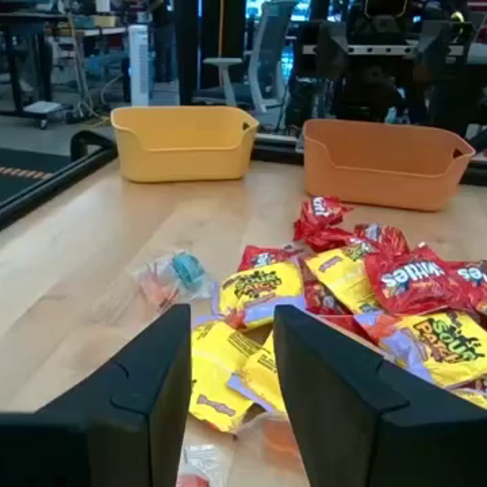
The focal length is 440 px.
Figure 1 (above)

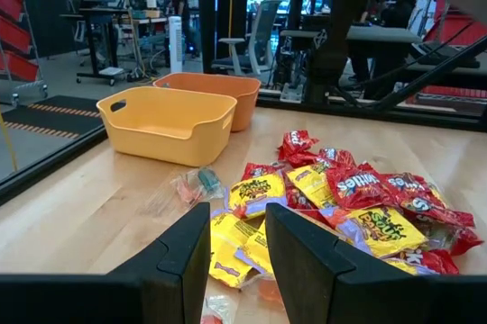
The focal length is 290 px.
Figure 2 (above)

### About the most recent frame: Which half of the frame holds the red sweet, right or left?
right

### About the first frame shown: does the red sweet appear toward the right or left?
right

